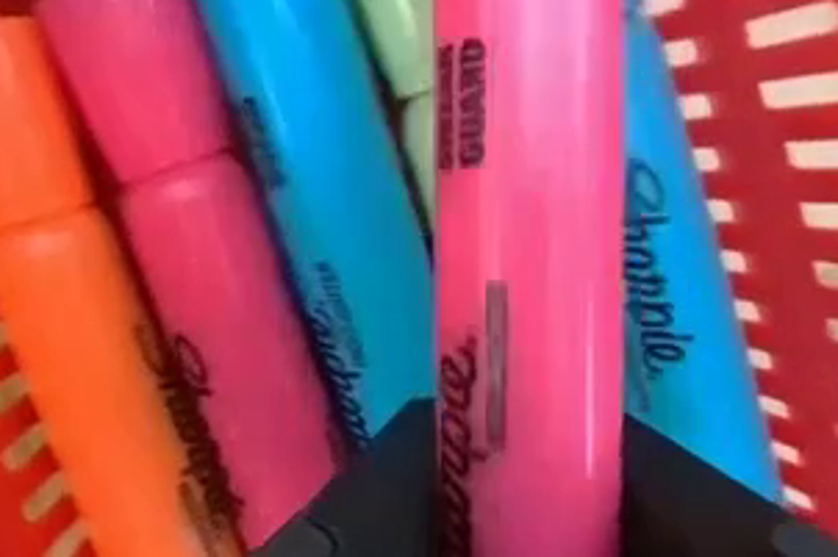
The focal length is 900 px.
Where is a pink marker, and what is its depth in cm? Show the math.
Position in the image: (120, 23)
Opposite edges: (135, 255), (261, 212)
Apparent size = sqrt((261 - 135)^2 + (255 - 212)^2) = 133 px
Physical size: about 1.6 cm
Depth = focal length * physical size / apparent size = 900 * 1.6 / 133 = 10.8 cm
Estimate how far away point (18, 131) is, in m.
0.11
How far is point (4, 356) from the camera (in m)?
0.12
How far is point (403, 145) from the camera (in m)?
0.12
